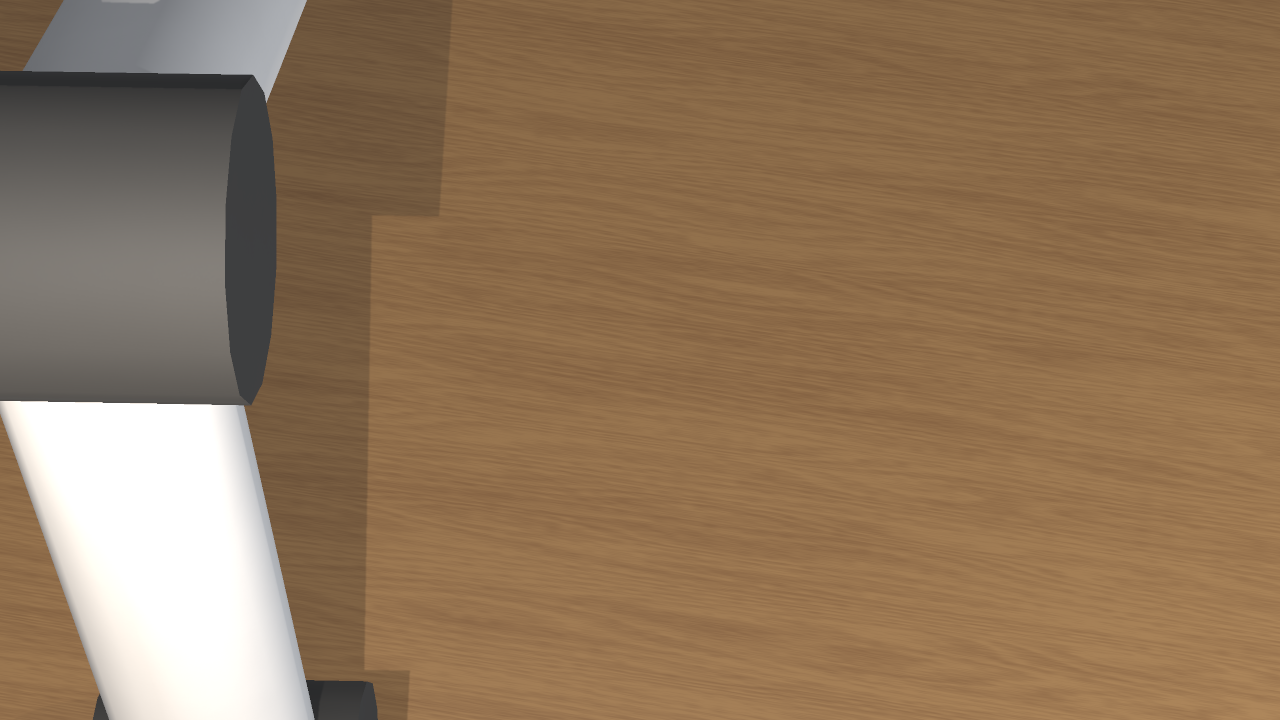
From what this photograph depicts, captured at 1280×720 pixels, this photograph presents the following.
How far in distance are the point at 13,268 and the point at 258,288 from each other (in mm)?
85

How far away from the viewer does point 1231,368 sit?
4.521 ft

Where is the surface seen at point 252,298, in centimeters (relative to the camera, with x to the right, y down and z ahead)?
(-11.5, -1.8, 84.4)

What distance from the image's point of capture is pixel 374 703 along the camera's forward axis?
1.185 metres

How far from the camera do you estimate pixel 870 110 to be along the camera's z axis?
143.3 cm

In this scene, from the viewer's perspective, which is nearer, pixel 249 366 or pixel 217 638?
pixel 249 366

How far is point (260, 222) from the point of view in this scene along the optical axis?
85.7 cm

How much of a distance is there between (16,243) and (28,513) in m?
0.584

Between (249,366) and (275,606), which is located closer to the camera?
(249,366)

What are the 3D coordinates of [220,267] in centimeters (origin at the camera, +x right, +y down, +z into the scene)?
(-11.7, -2.6, 79.5)

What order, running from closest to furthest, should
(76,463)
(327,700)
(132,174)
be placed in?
(132,174), (76,463), (327,700)

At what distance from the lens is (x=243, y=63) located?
918 mm

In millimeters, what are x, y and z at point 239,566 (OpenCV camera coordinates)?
(-135, 70, 962)

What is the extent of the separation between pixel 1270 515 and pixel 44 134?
732 millimetres

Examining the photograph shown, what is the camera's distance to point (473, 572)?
4.409ft

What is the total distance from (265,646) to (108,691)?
0.062m

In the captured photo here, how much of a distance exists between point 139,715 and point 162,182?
29.3 centimetres

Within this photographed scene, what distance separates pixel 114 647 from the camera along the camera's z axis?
0.984 metres

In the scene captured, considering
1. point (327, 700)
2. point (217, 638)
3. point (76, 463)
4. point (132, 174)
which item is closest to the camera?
point (132, 174)

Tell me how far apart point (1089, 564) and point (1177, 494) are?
0.056m

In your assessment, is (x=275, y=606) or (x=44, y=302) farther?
(x=275, y=606)

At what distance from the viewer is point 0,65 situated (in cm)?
144.9

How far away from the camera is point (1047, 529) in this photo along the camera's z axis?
1.348m
